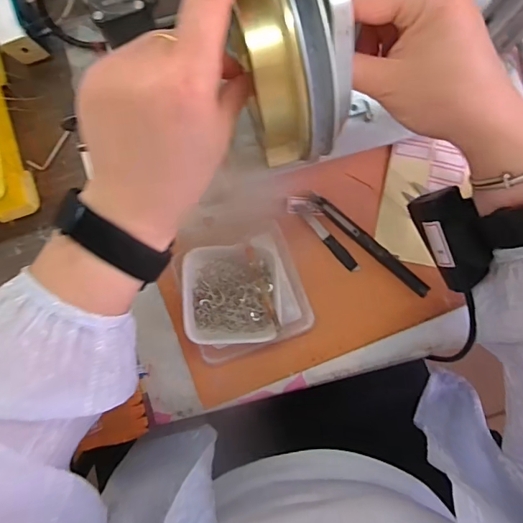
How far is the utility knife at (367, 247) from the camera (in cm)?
41.4
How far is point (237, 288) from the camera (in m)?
0.380
